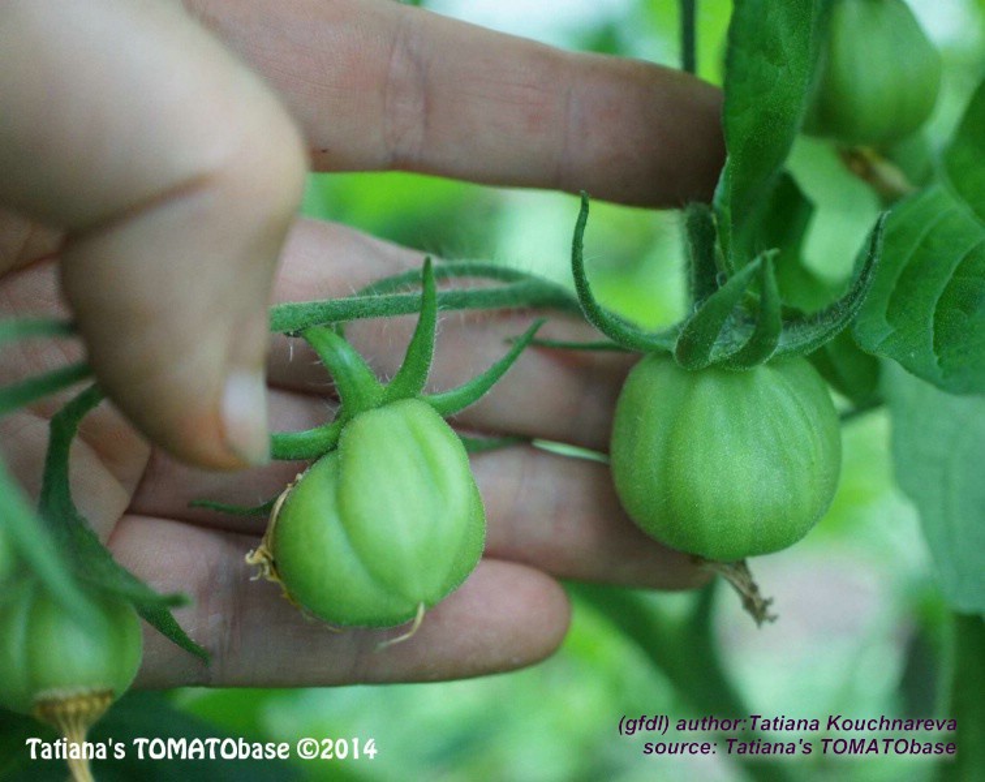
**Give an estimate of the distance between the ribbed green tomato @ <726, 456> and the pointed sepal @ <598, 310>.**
~2.6 cm.

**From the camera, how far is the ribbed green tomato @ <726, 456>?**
~21.5 cm.

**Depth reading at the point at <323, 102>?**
~26.4 cm.

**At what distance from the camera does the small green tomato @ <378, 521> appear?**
~19.8 cm.

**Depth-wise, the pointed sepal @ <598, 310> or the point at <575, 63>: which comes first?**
The pointed sepal @ <598, 310>.

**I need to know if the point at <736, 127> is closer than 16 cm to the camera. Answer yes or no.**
No.

